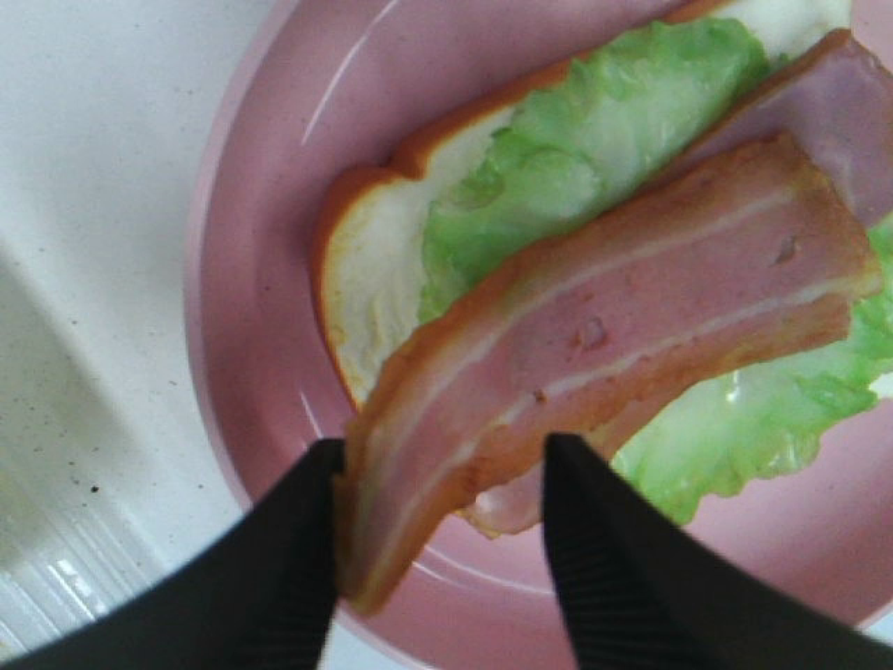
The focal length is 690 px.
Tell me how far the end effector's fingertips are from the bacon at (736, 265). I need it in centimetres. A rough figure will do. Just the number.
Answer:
8
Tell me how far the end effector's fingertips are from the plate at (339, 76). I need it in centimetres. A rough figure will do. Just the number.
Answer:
9
